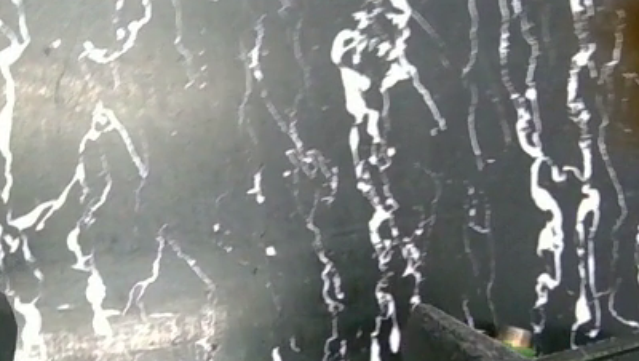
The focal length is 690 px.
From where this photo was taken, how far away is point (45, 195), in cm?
I'd say 30.5 cm.

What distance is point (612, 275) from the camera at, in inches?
20.6 in from the camera.

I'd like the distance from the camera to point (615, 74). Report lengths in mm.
Roughly 530 mm from the viewpoint.

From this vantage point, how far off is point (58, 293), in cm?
It's about 30.6 cm away.

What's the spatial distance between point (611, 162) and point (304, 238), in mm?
Best guess: 259 mm.

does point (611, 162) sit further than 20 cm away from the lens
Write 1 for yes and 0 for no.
1

